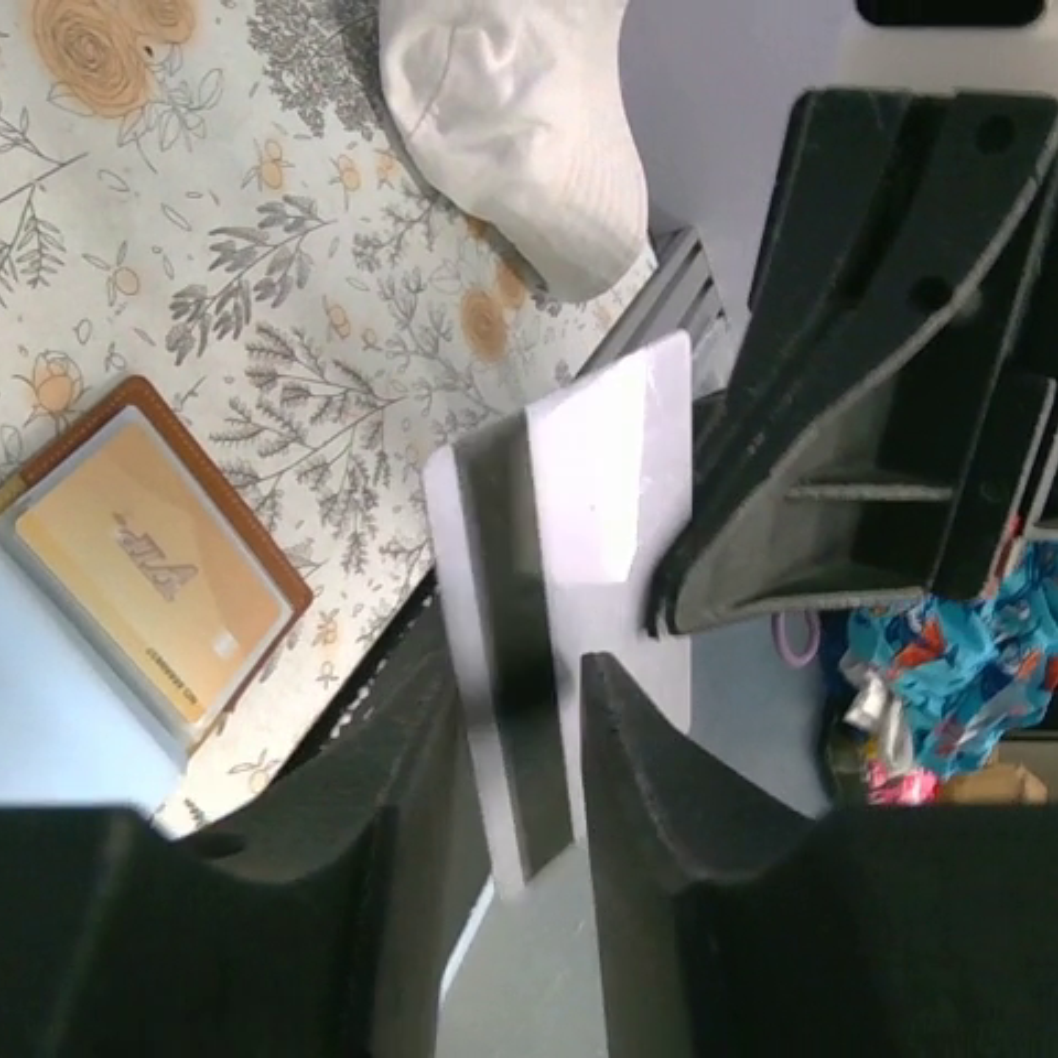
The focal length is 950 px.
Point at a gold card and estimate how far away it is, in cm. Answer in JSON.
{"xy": [126, 534], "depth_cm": 29.3}
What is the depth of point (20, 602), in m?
0.263
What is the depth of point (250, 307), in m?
0.357
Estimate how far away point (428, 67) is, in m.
0.418
